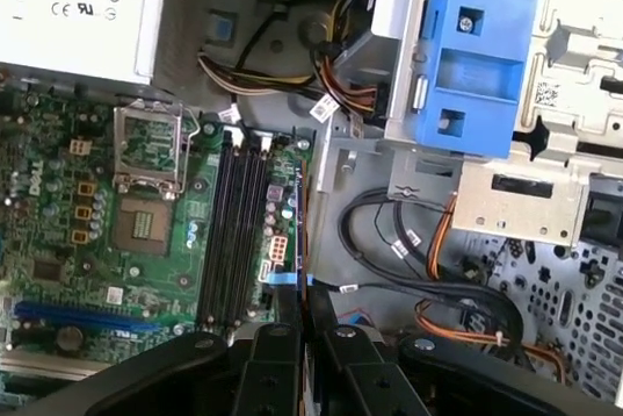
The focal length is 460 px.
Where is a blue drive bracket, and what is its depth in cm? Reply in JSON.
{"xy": [476, 30], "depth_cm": 19.6}
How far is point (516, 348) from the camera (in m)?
0.287
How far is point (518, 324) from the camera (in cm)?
29.3
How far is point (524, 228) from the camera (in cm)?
21.0
